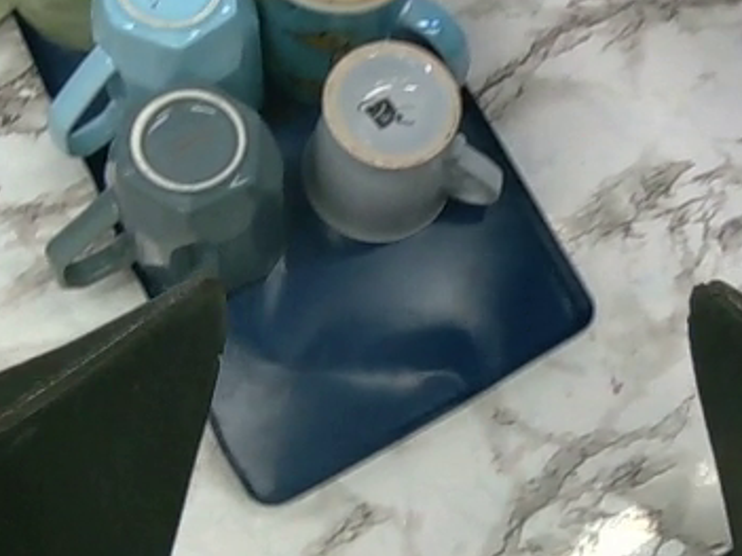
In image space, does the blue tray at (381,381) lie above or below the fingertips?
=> Below.
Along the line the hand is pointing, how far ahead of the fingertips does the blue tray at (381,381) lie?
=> 129 mm.
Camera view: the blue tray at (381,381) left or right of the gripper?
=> Left.
